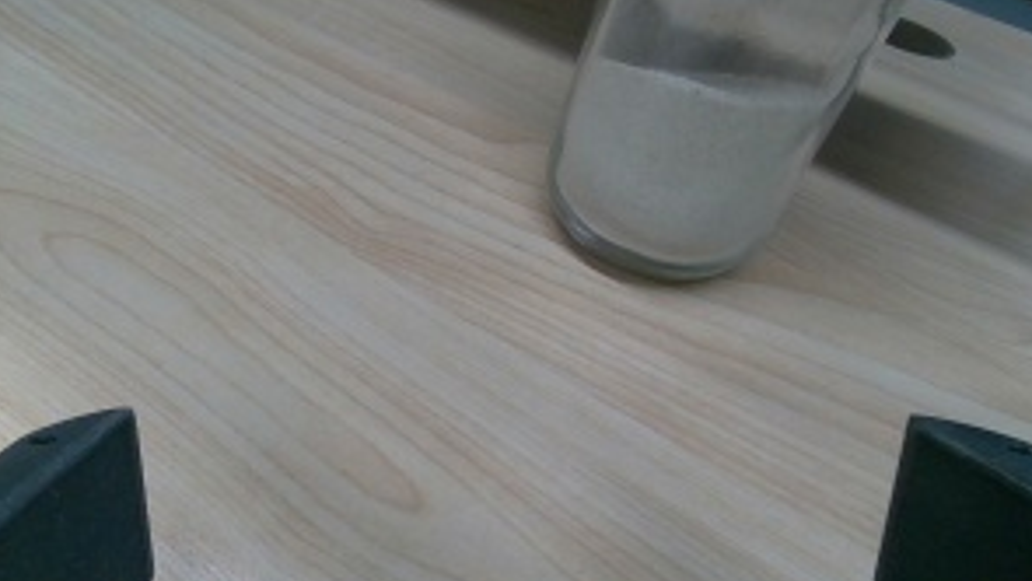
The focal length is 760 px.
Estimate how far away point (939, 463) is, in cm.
6.0
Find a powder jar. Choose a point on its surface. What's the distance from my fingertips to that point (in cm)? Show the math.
Where the fingertips would meet: at (503, 425), depth: about 11.2 cm
Powder jar: at (711, 117), depth: about 12.1 cm
Forward = object depth - fingertip depth = 12.1 - 11.2 = 0.9 cm
Right of the fingertips: about 3.4 cm
Down from the fingertips: about -4.9 cm
Total distance = sqrt(forward^2 + right^2 + down^2) = sqrt(0.9^2 + 3.4^2 + (-4.9)^2) = 6.0 cm
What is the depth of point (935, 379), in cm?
14.2
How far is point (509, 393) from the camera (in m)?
0.122
